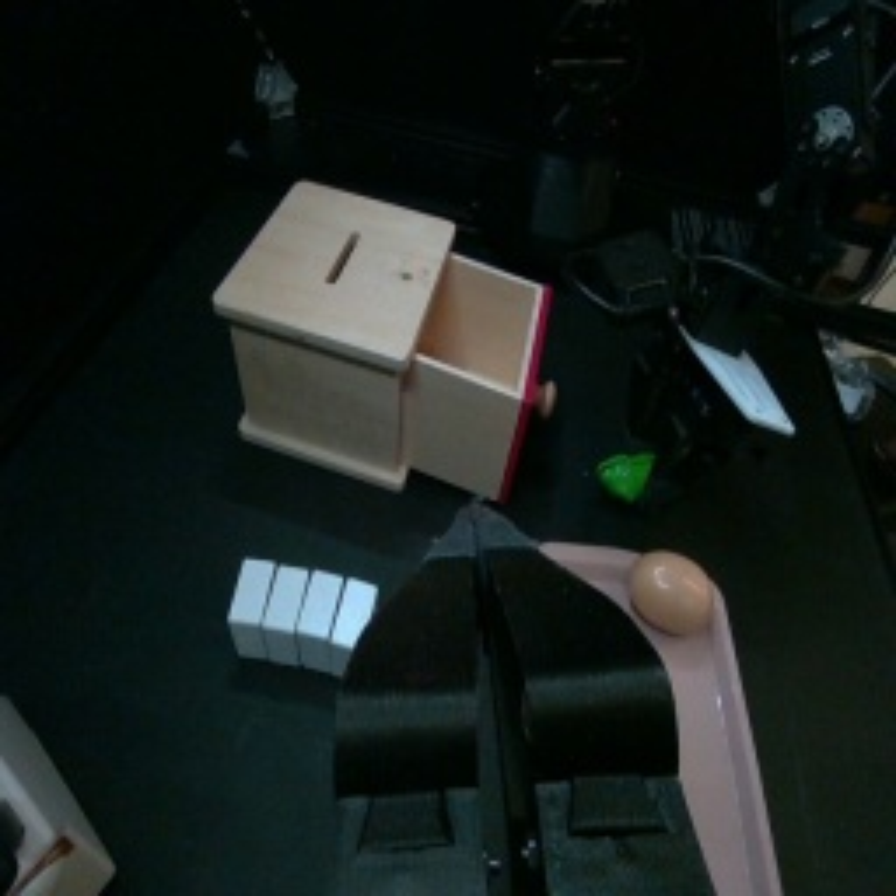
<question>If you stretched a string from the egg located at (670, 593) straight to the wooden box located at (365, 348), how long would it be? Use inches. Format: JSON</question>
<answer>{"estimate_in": 9}</answer>
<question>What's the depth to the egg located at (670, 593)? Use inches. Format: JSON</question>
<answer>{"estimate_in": 14}</answer>
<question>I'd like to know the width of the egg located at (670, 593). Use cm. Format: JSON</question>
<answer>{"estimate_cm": 5}</answer>
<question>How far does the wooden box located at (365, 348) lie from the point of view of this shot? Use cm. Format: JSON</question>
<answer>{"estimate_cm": 36}</answer>
